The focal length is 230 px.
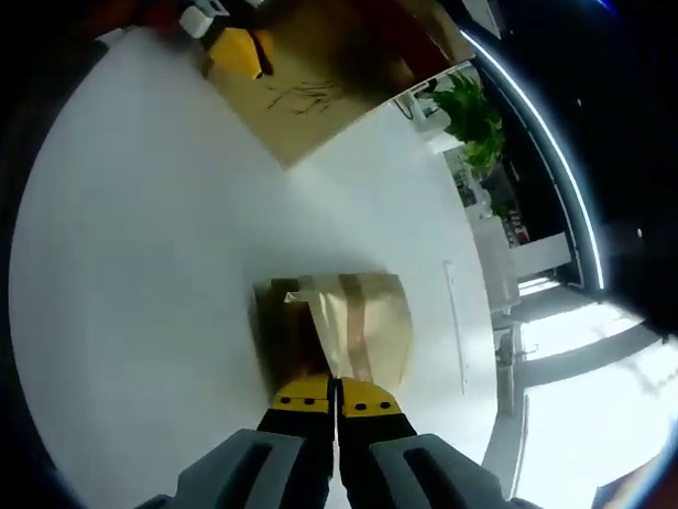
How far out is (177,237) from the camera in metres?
0.108

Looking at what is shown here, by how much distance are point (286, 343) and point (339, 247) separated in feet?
0.338

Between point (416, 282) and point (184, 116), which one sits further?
point (416, 282)

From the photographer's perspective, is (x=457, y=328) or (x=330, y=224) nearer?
(x=330, y=224)

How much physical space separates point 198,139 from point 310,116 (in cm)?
8.1

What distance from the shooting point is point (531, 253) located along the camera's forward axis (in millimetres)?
3704

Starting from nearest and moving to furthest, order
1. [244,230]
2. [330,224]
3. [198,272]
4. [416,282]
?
[198,272] → [244,230] → [330,224] → [416,282]

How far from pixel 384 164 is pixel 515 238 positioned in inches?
226.04

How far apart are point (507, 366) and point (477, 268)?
3.078ft

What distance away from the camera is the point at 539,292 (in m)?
3.733

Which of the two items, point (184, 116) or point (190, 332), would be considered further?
point (184, 116)

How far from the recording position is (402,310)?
0.700 feet

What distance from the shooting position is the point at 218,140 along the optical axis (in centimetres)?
14.1

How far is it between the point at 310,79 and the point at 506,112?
227.01 inches

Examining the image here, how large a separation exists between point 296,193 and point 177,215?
0.100 meters

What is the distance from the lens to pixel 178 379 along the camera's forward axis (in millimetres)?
84

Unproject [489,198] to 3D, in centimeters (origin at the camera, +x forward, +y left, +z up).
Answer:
(332.6, -254.7, 97.5)

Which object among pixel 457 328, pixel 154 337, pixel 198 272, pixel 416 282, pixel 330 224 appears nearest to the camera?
pixel 154 337

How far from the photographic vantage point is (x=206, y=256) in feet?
0.389

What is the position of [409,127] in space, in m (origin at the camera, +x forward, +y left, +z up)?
(0.624, -0.216, 0.395)

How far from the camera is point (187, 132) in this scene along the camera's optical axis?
123 millimetres

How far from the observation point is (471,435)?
388 mm

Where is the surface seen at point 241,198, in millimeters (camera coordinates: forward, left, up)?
(147, 66, 38)
